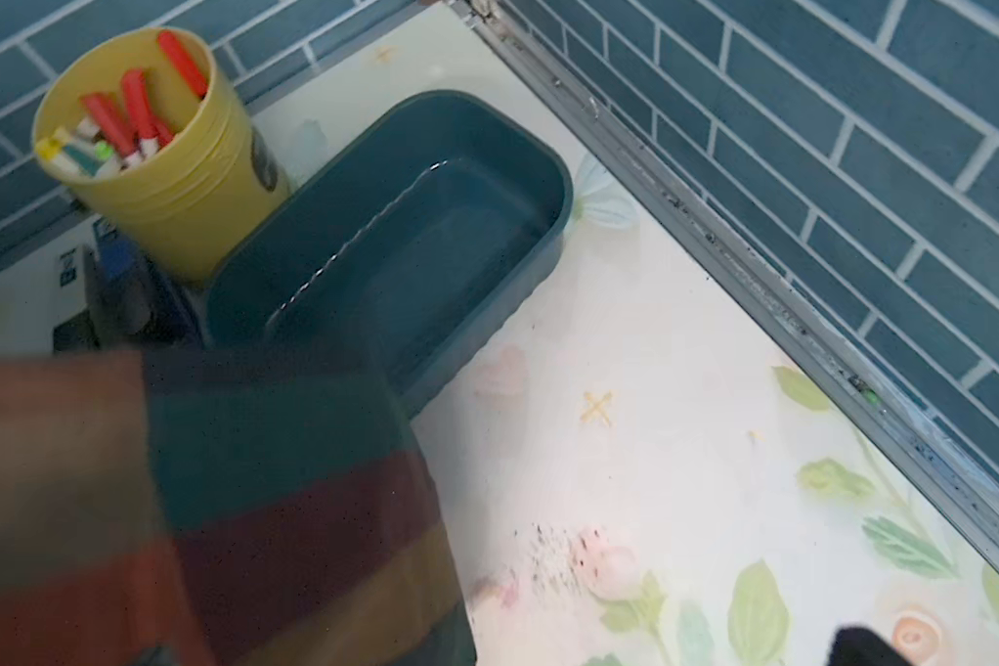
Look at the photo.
Were the yellow cup moved across to the gripper's other side, would it appear left of the gripper in the image?
=> no
If someone wants the gripper to back off from the yellow cup, which way, right or left, should they move it in the camera's view?
=> right
